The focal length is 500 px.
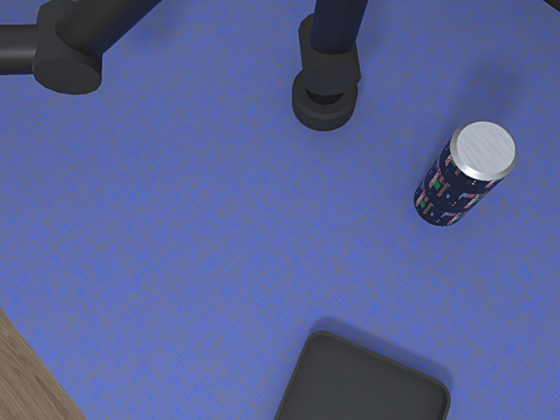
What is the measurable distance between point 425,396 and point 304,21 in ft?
1.191

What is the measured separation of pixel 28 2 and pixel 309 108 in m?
0.381

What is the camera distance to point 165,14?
603 mm

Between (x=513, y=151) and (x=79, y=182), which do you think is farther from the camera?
(x=79, y=182)

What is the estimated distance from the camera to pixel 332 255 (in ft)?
1.659

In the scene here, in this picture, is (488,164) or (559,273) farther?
(559,273)

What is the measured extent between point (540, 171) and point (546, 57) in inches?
5.68

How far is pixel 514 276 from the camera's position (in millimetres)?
495

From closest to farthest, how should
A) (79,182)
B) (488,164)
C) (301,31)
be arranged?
(488,164), (301,31), (79,182)

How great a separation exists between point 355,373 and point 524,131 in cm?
31.6

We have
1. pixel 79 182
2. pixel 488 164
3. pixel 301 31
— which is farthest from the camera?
pixel 79 182

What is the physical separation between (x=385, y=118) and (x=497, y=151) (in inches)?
7.02

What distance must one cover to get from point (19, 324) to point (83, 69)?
25.9 centimetres

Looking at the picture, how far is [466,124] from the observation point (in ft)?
1.317

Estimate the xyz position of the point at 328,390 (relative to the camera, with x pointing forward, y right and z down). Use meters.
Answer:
(0.462, 0.045, 0.167)

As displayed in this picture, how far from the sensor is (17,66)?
413 millimetres

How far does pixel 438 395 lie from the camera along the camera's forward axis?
18.08 inches

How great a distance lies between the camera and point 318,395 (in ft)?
1.513

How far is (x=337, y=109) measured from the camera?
518mm

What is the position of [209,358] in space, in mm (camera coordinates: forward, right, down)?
(477, -67, 141)

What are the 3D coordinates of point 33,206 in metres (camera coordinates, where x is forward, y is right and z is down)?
(0.529, -0.260, -0.003)

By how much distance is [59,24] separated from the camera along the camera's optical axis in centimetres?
39.7
